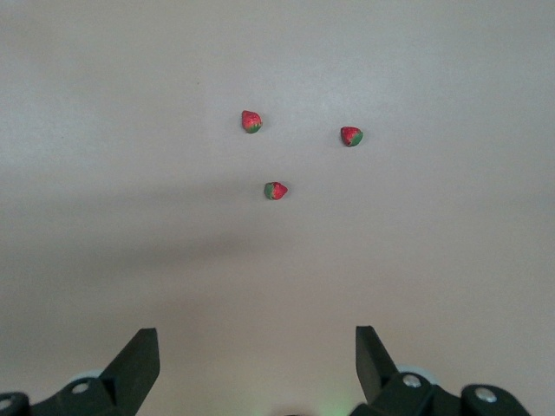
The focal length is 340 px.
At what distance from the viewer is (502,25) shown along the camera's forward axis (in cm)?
53.8

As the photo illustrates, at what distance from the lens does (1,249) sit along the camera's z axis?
0.617m

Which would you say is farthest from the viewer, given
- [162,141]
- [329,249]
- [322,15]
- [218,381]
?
[218,381]

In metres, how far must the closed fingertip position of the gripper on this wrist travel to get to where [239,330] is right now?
0.529

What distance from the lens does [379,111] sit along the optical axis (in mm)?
568

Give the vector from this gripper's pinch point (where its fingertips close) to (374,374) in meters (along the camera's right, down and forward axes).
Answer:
(0.045, 0.000, -0.044)

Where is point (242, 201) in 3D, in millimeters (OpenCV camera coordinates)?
(-67, -14, 604)

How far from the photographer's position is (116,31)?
538 millimetres

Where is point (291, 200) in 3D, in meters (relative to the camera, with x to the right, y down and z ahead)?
(0.022, -0.016, 0.604)

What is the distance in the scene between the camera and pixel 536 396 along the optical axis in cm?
70.1

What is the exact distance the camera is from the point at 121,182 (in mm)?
593

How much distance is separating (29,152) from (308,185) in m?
0.492

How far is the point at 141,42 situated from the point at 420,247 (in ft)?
1.970

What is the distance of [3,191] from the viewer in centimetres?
59.5

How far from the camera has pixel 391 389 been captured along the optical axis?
102 mm

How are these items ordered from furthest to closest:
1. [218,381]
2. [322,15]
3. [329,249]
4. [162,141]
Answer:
[218,381], [329,249], [162,141], [322,15]

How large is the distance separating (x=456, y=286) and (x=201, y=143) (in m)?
0.546

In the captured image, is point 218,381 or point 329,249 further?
point 218,381

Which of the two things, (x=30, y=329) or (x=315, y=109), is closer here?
(x=315, y=109)

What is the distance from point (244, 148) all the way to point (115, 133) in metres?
0.222

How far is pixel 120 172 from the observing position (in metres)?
0.589

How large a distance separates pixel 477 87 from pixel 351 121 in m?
0.218

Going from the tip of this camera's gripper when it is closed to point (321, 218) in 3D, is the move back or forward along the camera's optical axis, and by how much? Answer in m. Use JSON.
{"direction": "forward", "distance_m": 0.448}

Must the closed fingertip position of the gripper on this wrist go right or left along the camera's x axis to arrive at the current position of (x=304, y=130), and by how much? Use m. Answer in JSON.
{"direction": "right", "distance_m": 0.054}

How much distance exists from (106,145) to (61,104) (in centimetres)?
9.7

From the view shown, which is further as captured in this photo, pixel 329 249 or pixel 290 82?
pixel 329 249

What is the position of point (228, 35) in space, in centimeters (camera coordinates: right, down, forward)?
(-8.3, -28.3, 54.1)
